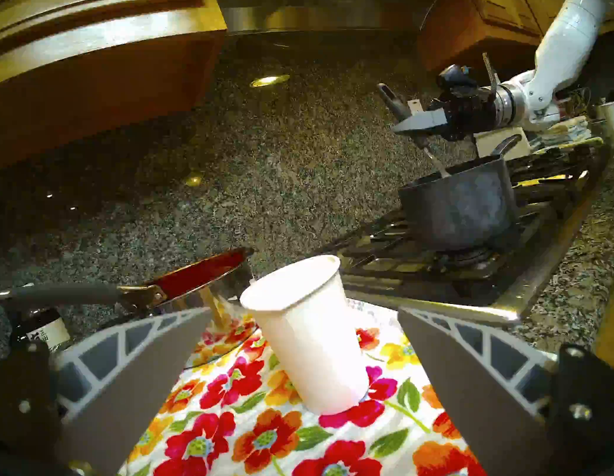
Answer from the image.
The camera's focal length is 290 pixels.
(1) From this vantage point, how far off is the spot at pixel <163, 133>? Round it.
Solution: 62cm
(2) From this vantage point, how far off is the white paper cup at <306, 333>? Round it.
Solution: 19cm
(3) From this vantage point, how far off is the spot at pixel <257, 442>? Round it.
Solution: 21cm
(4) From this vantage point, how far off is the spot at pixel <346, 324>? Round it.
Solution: 21cm
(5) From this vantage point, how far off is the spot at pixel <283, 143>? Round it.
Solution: 76cm
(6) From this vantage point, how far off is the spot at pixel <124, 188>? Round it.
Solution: 57cm
